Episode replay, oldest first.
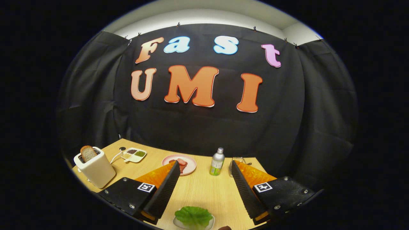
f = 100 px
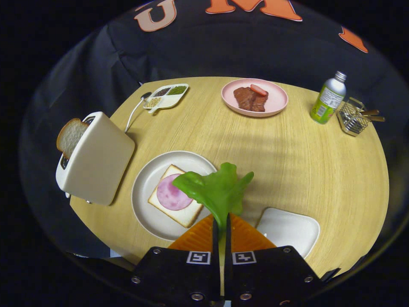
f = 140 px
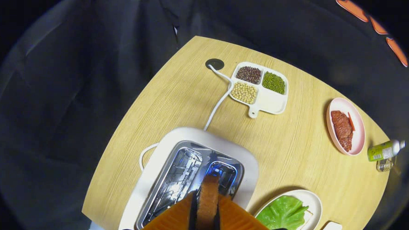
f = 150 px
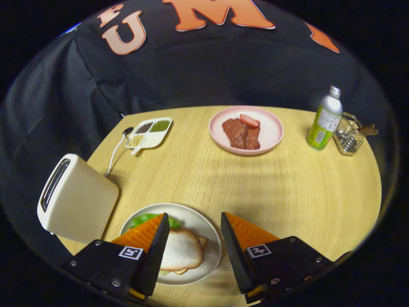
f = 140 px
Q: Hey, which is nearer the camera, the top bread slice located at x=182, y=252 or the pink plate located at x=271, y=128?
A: top bread slice
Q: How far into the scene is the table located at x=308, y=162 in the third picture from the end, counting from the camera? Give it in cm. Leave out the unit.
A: 24.9
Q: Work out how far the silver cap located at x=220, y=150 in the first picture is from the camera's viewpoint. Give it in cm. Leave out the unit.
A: 44.6
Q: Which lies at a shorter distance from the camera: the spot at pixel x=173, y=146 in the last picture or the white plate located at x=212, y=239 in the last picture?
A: white plate located at x=212, y=239 in the last picture
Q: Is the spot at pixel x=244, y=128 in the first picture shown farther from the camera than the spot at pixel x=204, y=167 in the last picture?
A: Yep.
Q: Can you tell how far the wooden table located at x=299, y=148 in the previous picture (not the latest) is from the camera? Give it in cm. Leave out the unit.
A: 31.8
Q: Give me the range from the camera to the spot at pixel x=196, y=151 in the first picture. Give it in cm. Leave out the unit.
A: 78.9
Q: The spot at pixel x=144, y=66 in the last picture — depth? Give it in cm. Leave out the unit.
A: 50.7
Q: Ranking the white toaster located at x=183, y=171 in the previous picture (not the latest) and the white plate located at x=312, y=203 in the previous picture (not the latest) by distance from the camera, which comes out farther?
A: white plate
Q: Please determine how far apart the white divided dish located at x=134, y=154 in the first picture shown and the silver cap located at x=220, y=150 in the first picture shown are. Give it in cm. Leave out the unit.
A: 53.9
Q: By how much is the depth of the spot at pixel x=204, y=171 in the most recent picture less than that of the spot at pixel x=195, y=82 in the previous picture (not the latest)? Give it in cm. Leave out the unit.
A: 10.0
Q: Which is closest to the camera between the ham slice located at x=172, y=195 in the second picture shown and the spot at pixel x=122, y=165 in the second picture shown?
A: ham slice located at x=172, y=195 in the second picture shown
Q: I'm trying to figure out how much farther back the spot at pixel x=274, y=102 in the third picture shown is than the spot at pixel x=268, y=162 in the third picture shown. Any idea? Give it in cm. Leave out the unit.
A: 5.6
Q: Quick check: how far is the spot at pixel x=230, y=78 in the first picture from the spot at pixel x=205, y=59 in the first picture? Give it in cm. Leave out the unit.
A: 24.2
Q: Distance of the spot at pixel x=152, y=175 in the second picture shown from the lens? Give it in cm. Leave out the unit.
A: 30.3
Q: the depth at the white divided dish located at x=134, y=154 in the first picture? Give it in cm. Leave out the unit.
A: 51.6
